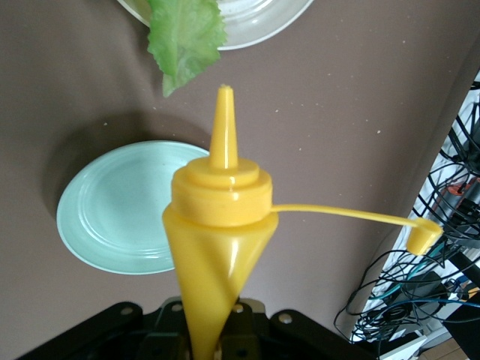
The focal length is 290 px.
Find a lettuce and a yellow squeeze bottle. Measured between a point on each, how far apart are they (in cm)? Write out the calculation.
Lettuce: pixel (187, 34), depth ≈ 21.8 cm
Yellow squeeze bottle: pixel (220, 223), depth ≈ 10.0 cm
Gap across the image ≈ 13.0 cm
Depth gap = 21.8 - 10.0 = 11.8 cm
Straight-line distance = √(gap across the image² + depth gap²) = √(13.0² + 11.8²) = 17.6 cm
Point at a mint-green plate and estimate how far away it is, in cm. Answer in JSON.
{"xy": [112, 205], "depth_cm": 32.3}
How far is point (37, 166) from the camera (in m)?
0.272
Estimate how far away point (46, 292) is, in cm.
37.6
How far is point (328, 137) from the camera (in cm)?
38.4
